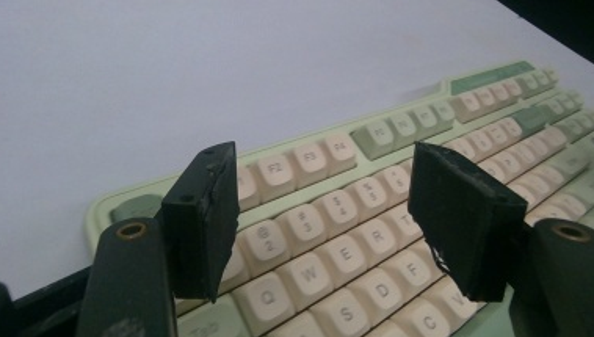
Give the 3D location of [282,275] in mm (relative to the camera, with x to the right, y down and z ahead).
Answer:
(-5, 40, 129)

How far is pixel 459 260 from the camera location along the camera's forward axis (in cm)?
7.9

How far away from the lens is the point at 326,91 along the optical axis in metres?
0.258

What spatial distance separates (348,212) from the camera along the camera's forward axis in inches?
5.91

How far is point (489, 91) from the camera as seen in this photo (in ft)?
0.794

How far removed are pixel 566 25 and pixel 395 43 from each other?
34.1 cm

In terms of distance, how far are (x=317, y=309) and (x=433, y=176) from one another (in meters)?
0.067

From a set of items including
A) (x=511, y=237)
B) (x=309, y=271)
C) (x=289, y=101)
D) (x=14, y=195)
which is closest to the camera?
(x=511, y=237)

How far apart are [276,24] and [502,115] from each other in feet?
0.641

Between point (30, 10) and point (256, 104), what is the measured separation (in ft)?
0.569

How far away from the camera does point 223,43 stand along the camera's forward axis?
0.263 metres

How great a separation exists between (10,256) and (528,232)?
179mm

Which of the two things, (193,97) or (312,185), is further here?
(193,97)

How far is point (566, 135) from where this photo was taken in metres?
0.248

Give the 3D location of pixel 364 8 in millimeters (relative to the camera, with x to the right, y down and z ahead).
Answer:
(73, -173, 366)

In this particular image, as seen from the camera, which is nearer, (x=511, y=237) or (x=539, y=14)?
(x=511, y=237)

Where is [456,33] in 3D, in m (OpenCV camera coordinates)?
(0.181, -0.153, 0.385)

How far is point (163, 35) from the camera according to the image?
0.823ft

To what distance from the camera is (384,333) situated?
12.6 cm

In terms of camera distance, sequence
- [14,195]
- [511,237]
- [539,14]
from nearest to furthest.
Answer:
1. [511,237]
2. [14,195]
3. [539,14]

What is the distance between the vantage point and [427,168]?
95 mm

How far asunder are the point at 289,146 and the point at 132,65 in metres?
0.135

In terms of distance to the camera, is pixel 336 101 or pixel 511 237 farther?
pixel 336 101
